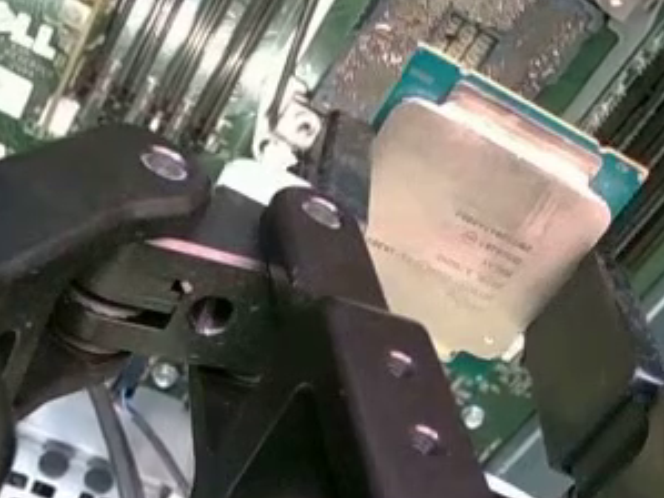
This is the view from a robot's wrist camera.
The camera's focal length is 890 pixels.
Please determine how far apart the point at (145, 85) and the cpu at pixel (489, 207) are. I get 11.5 centimetres.
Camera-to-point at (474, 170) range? Maybe 14.2 centimetres.
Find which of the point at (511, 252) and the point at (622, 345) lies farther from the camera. The farther one is the point at (511, 252).
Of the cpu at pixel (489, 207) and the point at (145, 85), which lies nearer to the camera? The nearer one is the cpu at pixel (489, 207).
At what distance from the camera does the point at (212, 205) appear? Somewhere near 11.3 centimetres.
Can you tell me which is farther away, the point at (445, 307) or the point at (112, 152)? The point at (445, 307) is the farther one.
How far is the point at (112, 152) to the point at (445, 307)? The distance is about 7.2 centimetres.
